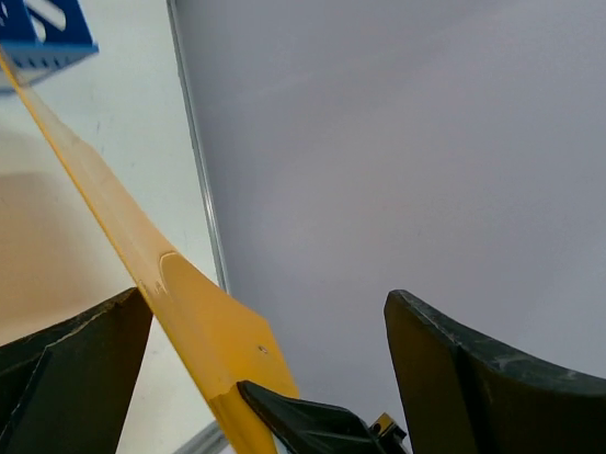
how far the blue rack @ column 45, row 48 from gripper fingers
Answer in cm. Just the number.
29.2
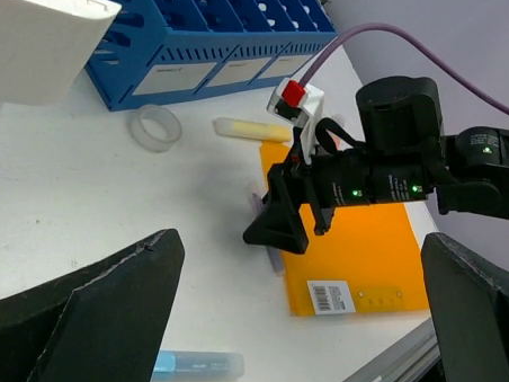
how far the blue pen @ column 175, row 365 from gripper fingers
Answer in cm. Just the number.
27.9
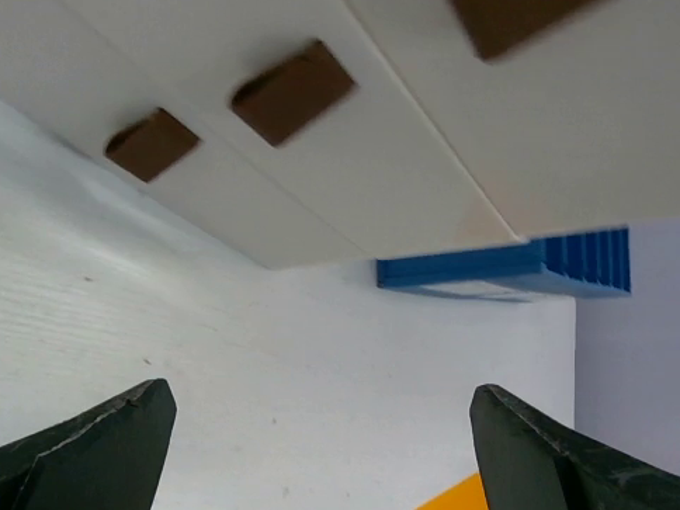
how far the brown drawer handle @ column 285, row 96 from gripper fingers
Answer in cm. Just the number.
9.2
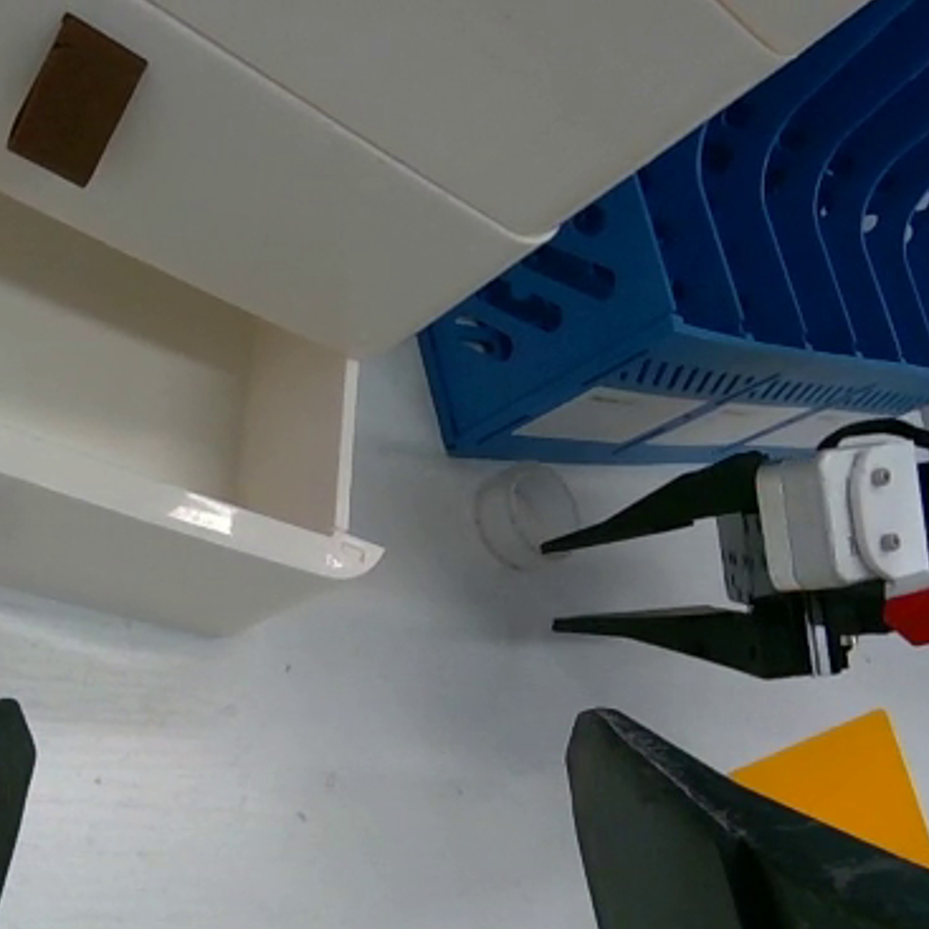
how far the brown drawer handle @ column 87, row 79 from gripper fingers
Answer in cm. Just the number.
16.8
